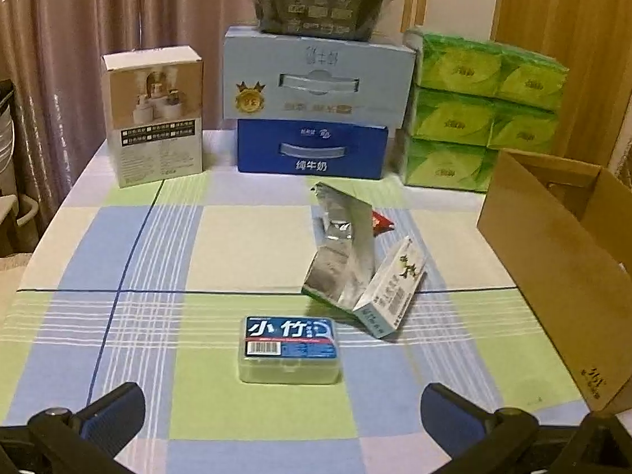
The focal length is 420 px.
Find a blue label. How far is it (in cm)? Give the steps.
Location: (276, 338)
Opposite edges: (244, 338), (335, 338)
Span in pixels = 335 - 244 = 91 px
Actual span ~ 7.7 cm
Depth = focal length * actual span / span in pixels = 420 * 7.7 / 91 = 35.5 cm
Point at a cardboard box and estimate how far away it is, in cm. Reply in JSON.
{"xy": [574, 238], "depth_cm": 35.7}
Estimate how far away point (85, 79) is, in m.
1.358
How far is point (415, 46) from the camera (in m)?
0.529
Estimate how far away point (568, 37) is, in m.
0.663
